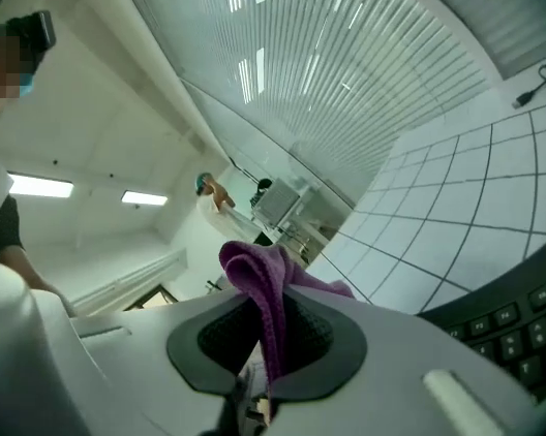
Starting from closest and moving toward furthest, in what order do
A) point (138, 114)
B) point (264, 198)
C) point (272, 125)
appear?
point (272, 125) < point (264, 198) < point (138, 114)

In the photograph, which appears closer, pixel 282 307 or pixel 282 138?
pixel 282 307

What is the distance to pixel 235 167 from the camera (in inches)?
167.10

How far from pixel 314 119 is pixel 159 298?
5328 millimetres

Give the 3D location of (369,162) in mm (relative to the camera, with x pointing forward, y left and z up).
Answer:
(640, -454, 254)

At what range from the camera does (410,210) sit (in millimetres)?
206

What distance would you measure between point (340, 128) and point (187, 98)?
1.79 metres

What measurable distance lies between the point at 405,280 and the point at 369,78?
51.3 centimetres

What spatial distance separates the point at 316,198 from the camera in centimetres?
167.7

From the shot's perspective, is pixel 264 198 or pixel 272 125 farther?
pixel 264 198

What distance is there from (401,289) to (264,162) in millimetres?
1913

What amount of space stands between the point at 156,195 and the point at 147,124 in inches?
58.03

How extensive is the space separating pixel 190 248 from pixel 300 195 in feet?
13.42

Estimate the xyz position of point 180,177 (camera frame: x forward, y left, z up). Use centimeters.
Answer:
(406.6, 271.8, 118.4)

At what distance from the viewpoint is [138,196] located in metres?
2.27

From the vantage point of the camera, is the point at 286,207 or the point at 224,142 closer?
the point at 286,207

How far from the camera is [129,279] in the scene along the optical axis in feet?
8.46

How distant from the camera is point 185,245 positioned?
430.3 cm

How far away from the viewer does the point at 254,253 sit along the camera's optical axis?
0.315 feet

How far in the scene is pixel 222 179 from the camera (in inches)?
167.96

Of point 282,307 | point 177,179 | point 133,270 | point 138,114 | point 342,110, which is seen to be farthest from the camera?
point 177,179

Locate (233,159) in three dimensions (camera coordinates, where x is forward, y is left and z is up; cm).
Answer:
(347.0, 94.0, 138.2)

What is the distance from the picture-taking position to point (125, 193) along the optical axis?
6.362 feet
